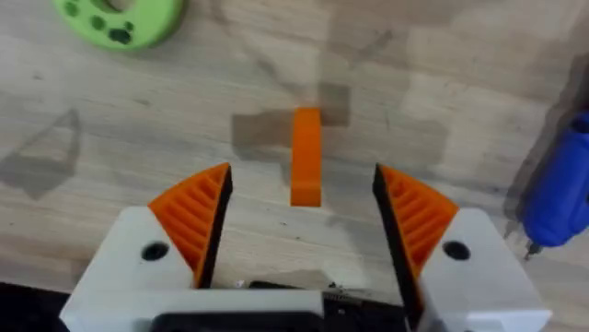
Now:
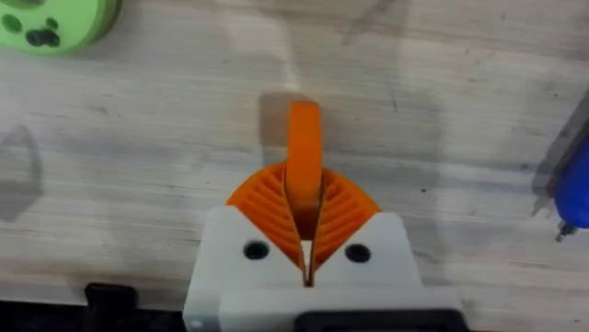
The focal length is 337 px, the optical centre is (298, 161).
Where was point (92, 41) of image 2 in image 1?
[154, 45]
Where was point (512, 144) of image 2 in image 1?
[484, 168]
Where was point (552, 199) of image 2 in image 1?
[521, 223]
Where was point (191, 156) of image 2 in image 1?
[212, 151]
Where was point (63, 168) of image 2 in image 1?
[98, 151]
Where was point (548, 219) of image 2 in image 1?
[518, 243]
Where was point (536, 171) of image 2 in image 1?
[506, 195]
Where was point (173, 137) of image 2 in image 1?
[199, 133]
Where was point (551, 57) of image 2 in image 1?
[513, 96]
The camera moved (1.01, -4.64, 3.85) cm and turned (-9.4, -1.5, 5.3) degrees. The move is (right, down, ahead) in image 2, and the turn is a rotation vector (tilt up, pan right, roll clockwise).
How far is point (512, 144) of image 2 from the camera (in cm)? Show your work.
Match in image 1: (484, 168)
Lens distortion: small
Without the rotation = (484, 168) rotated by (9.4, 1.5, -5.3) degrees = (496, 94)
Shift in y = 94 - 144 = -50 px
Pixels from centre = 94 - 161 = -67 px
Depth = (focal length · move down - pixels from centre · move ahead) / shift = (337 · (-4.64) - (-67) · 3.85) / (-50) = (-1563.68 - (-257.95)) / (-50) = -1305.73 / (-50) = 26.1 cm
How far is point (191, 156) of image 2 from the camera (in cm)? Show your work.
Match in image 1: (212, 151)
Lens distortion: small
Without the rotation = (212, 151) rotated by (9.4, 1.5, -5.3) degrees = (217, 103)
Shift in y = 103 - 156 = -53 px
Pixels from centre = 103 - 161 = -58 px
Depth = (focal length · move down - pixels from centre · move ahead) / shift = (337 · (-4.64) - (-58) · 3.85) / (-53) = (-1563.68 - (-223.3)) / (-53) = -1340.38 / (-53) = 25.3 cm
